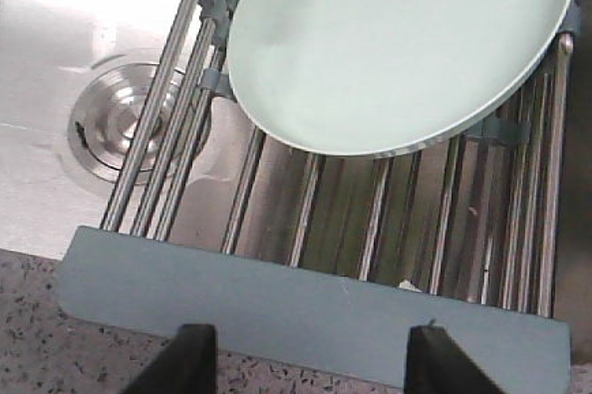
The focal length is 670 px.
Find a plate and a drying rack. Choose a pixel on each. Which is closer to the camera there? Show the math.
Plate: pixel (397, 22), depth ≈ 38.3 cm
Drying rack: pixel (317, 310), depth ≈ 24.2 cm
Depths: 24.2 < 38.3
Closer to the camera: drying rack
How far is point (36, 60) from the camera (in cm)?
55.3
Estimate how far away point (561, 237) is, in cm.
29.7
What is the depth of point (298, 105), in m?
0.372
